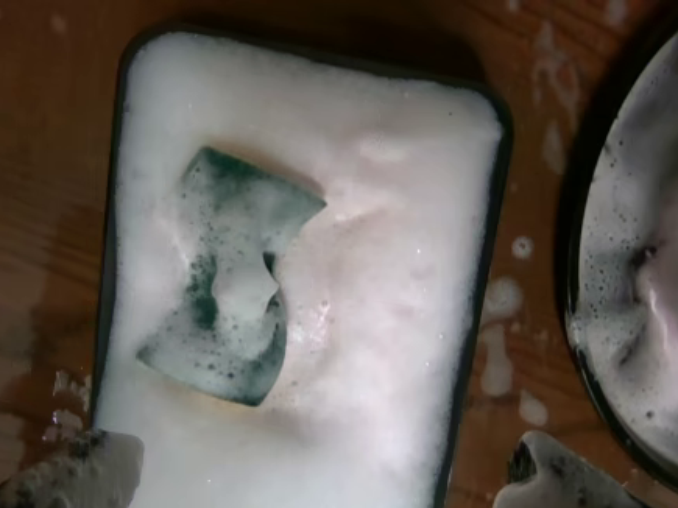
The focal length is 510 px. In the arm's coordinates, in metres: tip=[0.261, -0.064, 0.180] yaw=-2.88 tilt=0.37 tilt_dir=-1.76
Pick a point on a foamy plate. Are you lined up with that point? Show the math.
Foamy plate: at (633, 225)
Spot straight below the gripper: (261, 310)
Gap right in the image ≈ 0.226 m
Gap up in the image ≈ 0.043 m
Image right, in the arm's axes = (cos(yaw), sin(yaw)) = (cos(-2.88), sin(-2.88)) = (-0.966, -0.259)
Image up, in the arm's axes = (-sin(yaw), cos(yaw)) = (0.259, -0.966)
Move = gap right * image right + gap up * image up = 0.226 * (-0.966, -0.259) + 0.043 * (0.259, -0.966) = (-0.207, -0.100) m
New position = tip + move = (0.261, -0.064) + (-0.207, -0.100) = (0.054, -0.164) m
Length of the move = sqrt((-0.207)^2 + (-0.100)^2) = 0.230 m
Lined up (within 0.02 m)? 0.230 >= 0.02, so no
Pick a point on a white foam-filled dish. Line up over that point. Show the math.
White foam-filled dish: at (298, 477)
Spot straight below the gripper: (261, 310)
Gap right in the image ≈ 0.020 m
Gap up in the image ≈ -0.091 m
Image right, in the arm's axes = (cos(yaw), sin(yaw)) = (cos(-2.88), sin(-2.88)) = (-0.966, -0.259)
Image up, in the arm's axes = (-sin(yaw), cos(yaw)) = (0.259, -0.966)
Move = gap right * image right + gap up * image up = 0.020 * (-0.966, -0.259) + (-0.091) * (0.259, -0.966) = (-0.043, 0.083) m
New position = tip + move = (0.261, -0.064) + (-0.043, 0.083) = (0.218, 0.019) m
Length of the move = sqrt((-0.043)^2 + 0.083^2) = 0.093 m
Already lined up (within 0.02 m)? 0.093 >= 0.02, so no
